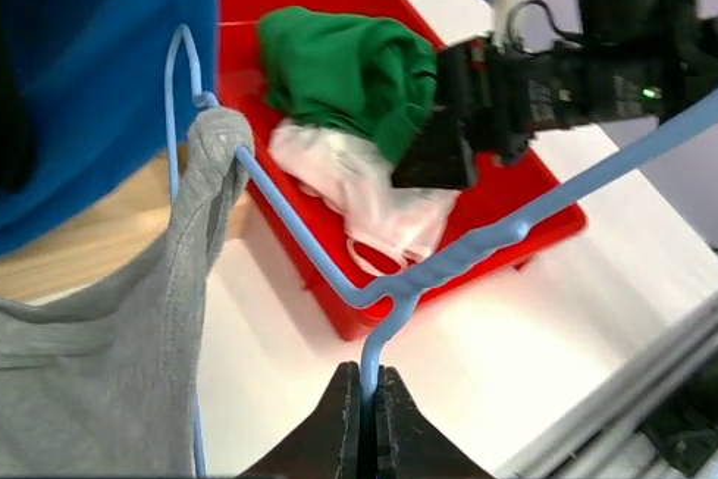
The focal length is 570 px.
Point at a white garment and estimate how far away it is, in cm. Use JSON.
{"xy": [339, 166], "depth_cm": 53.9}
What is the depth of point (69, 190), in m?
0.330
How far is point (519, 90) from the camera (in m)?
0.411
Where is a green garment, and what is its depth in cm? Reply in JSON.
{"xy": [342, 71], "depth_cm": 53.5}
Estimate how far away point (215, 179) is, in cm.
18.4
